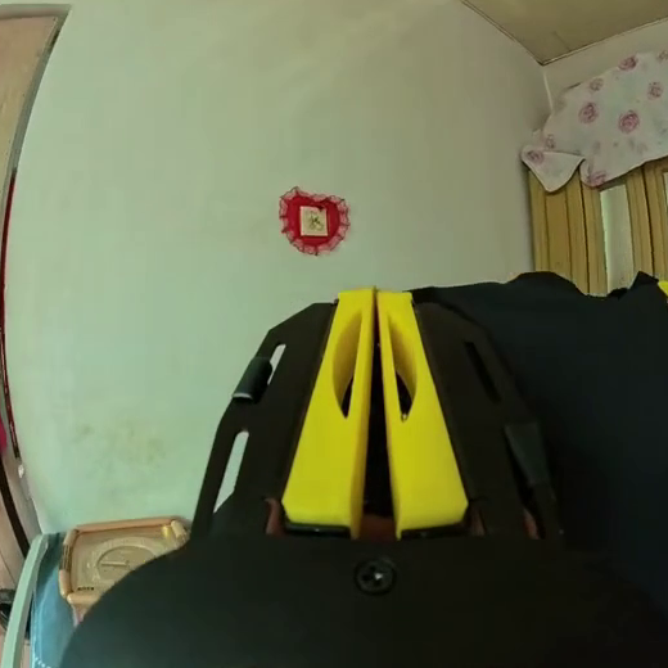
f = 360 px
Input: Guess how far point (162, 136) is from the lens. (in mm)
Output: 1049 millimetres
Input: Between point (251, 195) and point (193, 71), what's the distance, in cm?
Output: 53.6 centimetres
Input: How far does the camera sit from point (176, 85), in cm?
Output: 103.5 centimetres
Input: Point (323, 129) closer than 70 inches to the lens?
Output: Yes
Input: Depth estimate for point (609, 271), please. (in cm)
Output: 167.1 centimetres
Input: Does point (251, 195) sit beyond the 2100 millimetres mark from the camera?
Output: No
